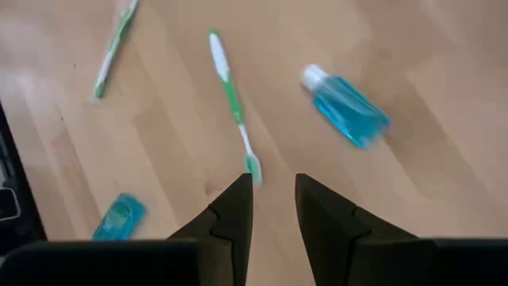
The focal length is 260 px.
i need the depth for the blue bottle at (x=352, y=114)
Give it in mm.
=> 242
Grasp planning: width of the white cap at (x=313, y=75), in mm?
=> 24
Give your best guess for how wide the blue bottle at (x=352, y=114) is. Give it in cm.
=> 4
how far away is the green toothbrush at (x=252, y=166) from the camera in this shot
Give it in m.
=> 0.27
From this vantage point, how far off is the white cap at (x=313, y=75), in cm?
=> 26
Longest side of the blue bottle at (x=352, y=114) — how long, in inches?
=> 4
